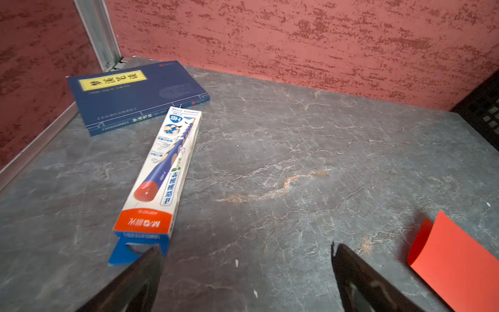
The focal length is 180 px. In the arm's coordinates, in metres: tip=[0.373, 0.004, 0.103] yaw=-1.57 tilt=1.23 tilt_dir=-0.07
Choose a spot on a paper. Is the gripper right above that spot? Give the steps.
Paper: pixel (454, 264)
Going straight down, the gripper lands at: (229, 285)
Offset right in the picture ≈ 0.272 m
Offset up in the picture ≈ 0.025 m
Picture right, in the arm's axes = (cos(yaw), sin(yaw)) = (cos(-1.57), sin(-1.57)) = (0.001, -1.000)
Picture up, in the arm's axes = (-sin(yaw), cos(yaw)) = (1.000, 0.001)
Move = offset right × picture right + offset up × picture up = 0.272 × (0.001, -1.000) + 0.025 × (1.000, 0.001) = (0.025, -0.272) m
Goal = tip + move = (0.373, 0.004) + (0.025, -0.272) = (0.398, -0.268) m
Length of the move = √(0.025² + (-0.272)²) = 0.273 m
Lined up (within 0.02 m)? 0.273 ≥ 0.02, so no
